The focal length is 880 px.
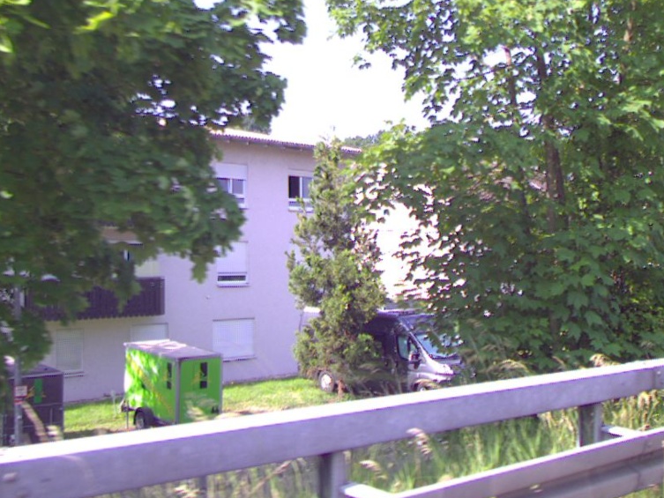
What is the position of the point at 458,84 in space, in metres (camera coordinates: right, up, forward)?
(1.20, 1.52, 8.51)

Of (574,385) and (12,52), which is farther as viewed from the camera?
(574,385)

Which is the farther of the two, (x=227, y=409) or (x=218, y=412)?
(x=227, y=409)

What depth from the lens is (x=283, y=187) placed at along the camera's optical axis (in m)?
33.0

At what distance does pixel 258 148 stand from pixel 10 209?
1055 inches

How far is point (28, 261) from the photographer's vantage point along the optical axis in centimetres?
582

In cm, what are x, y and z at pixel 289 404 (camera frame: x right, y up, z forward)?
(-122, -421, 2460)

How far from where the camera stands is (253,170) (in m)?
31.9

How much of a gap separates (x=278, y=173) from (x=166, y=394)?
13910 mm

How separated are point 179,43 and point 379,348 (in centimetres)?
1988

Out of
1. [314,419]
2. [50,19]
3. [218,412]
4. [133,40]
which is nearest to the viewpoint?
[50,19]

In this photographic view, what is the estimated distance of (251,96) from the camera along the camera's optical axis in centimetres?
613

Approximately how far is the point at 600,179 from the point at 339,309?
47.8 ft

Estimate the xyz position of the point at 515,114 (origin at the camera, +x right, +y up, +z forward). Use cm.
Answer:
(191, 137, 936)

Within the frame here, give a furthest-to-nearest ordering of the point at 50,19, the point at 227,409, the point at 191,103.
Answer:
1. the point at 227,409
2. the point at 191,103
3. the point at 50,19

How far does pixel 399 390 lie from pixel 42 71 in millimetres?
19420

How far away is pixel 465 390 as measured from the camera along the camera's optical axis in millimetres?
8016

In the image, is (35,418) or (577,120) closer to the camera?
(577,120)

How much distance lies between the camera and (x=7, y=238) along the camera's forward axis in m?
5.76

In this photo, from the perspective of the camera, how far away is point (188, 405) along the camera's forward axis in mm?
20219

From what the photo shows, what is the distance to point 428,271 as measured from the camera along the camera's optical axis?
10.4 meters

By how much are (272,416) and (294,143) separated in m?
12.1

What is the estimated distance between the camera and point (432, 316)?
416 inches
